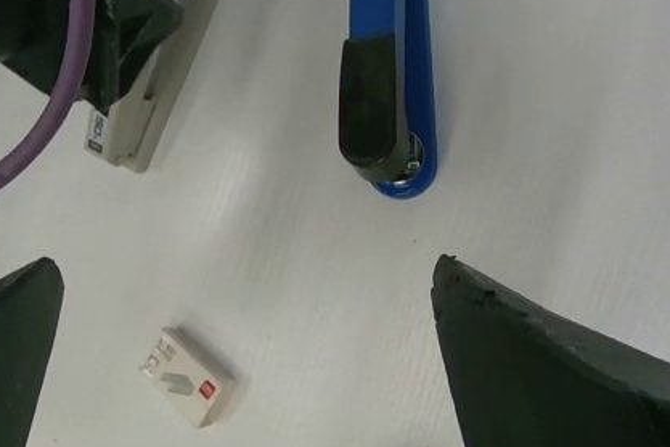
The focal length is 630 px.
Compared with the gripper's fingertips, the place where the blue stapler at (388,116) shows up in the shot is higher.
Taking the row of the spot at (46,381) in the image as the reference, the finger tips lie above it.
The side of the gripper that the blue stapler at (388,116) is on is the right.
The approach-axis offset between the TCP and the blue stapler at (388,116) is 122 mm.
